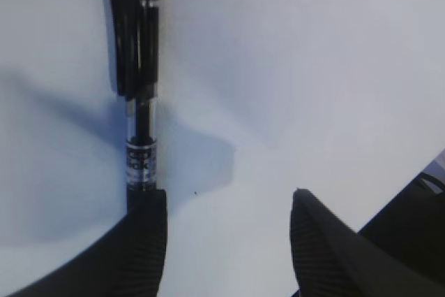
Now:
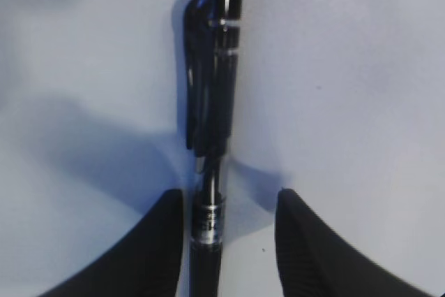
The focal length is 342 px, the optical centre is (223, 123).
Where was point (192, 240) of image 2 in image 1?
[127, 181]
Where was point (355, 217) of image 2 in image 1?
[274, 161]
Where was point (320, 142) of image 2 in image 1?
[240, 92]
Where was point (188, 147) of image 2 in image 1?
[120, 94]
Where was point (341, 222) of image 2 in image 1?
[263, 166]
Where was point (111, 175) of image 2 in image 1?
[48, 120]
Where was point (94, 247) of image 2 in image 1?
[35, 190]
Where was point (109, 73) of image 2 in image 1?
[43, 23]
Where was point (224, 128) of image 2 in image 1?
[150, 74]
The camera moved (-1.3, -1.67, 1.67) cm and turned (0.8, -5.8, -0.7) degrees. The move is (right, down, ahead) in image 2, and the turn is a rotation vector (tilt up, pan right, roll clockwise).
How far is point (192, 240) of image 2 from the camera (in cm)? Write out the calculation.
Same point in image 1: (127, 181)
Lens distortion: small
Corrected for the turn = (127, 181) rotated by (-0.8, 5.8, 0.7) degrees = (163, 184)
Shift in y = 184 - 240 = -56 px
Pixels from centre = 184 - 123 = 61 px
Depth = (focal length * move down - pixels from centre * move ahead) / shift = (342 * (-1.67) - 61 * 1.67) / (-56) = (-571.14 - 101.87) / (-56) = -673.01 / (-56) = 12.0 cm
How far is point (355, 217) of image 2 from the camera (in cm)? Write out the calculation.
Same point in image 1: (274, 161)
Lens distortion: small
Corrected for the turn = (274, 161) rotated by (-0.8, 5.8, 0.7) degrees = (310, 168)
Shift in y = 168 - 217 = -49 px
Pixels from centre = 168 - 123 = 45 px
Depth = (focal length * move down - pixels from centre * move ahead) / shift = (342 * (-1.67) - 45 * 1.67) / (-49) = (-571.14 - 75.15) / (-49) = -646.29 / (-49) = 13.2 cm
